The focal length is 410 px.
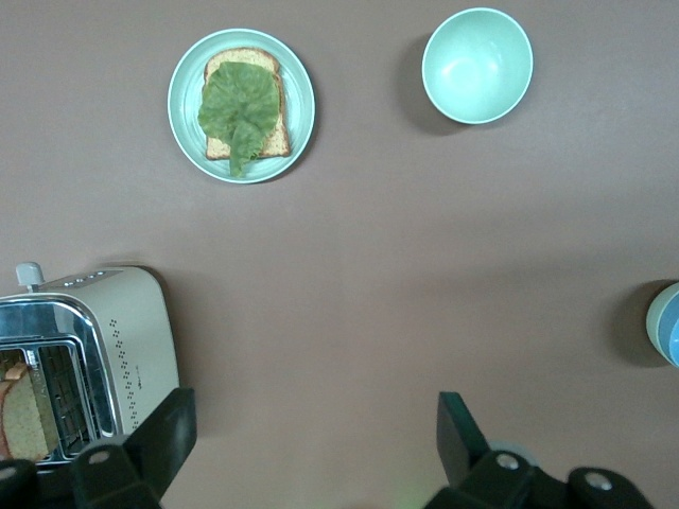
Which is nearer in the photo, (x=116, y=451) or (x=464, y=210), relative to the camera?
(x=116, y=451)

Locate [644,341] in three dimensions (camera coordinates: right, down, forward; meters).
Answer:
(0.451, 0.124, 0.609)

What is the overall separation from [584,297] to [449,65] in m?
0.385

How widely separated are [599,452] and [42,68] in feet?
3.300

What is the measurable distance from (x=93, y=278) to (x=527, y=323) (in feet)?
2.006

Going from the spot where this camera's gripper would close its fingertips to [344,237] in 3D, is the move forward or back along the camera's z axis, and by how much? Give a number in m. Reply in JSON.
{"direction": "forward", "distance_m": 0.435}

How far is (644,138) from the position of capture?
56.1 cm

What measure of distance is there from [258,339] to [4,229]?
0.413 meters

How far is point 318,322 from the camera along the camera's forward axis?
0.623 meters

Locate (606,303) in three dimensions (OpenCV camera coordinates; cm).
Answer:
(38.9, 6.6, 60.2)

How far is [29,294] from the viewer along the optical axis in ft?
1.492

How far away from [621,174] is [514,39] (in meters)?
0.243

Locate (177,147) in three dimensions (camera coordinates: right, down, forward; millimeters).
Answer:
(-236, -159, 585)

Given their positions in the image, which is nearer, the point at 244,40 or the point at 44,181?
the point at 244,40

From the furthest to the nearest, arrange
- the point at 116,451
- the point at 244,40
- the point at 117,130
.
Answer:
the point at 117,130, the point at 244,40, the point at 116,451

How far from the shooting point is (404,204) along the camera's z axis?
58.8 centimetres

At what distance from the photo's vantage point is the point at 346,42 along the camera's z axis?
1.815 feet

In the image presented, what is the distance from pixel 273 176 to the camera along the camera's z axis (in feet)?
1.930

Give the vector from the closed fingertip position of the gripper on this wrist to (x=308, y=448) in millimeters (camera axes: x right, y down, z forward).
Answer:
(-46, 243, 497)

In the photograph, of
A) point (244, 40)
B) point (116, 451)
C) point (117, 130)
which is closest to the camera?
point (116, 451)

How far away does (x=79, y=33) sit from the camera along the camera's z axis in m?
0.560

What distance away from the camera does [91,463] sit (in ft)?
0.335

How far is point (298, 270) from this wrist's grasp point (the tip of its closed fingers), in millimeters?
452

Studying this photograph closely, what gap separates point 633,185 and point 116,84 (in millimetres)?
739

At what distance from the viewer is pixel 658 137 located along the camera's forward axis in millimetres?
560

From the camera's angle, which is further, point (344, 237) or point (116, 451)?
point (344, 237)

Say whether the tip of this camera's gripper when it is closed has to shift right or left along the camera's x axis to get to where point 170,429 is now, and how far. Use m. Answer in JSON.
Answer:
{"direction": "left", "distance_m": 0.044}
